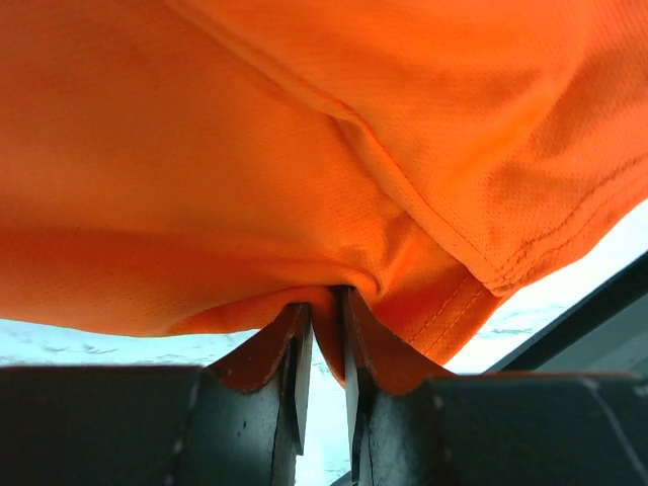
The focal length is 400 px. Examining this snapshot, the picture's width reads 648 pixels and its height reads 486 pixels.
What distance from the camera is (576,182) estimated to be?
12.3 cm

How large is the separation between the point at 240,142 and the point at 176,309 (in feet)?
0.20

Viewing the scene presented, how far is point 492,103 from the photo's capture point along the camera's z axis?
0.10m

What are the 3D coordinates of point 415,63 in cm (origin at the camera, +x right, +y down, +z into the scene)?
(2.1, -4.5, 9.8)

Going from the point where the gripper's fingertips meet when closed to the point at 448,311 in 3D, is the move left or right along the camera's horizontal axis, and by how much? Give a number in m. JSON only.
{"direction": "right", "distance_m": 0.046}

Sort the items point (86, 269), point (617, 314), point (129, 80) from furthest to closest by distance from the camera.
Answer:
point (617, 314)
point (86, 269)
point (129, 80)

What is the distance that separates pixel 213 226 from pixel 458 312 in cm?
9.5

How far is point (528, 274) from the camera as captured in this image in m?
0.14

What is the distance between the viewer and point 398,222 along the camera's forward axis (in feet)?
0.43

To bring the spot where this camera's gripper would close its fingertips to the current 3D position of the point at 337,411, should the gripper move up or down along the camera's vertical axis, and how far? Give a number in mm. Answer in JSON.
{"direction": "down", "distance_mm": 79}

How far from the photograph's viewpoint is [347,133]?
110mm

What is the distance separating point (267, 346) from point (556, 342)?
19.9 cm

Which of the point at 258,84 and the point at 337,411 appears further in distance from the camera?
the point at 337,411

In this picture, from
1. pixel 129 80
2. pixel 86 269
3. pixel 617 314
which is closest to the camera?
pixel 129 80

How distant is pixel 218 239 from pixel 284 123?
0.138ft

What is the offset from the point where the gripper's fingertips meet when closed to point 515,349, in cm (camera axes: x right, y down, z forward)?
(10.7, 4.1, 7.4)

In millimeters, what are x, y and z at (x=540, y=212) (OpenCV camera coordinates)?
(68, -11, 127)

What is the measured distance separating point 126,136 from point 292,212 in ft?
0.16

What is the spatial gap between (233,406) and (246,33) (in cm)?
7.9

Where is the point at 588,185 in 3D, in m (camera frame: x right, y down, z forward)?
(0.082, -0.019, 0.124)

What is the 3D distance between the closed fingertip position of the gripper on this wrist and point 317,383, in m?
0.08

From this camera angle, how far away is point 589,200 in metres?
0.13

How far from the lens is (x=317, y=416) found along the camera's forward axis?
23.2 cm

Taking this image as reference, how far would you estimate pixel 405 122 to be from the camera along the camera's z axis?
104 millimetres

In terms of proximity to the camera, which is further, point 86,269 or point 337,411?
point 337,411

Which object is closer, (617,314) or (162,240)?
(162,240)

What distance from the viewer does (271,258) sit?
0.425 feet
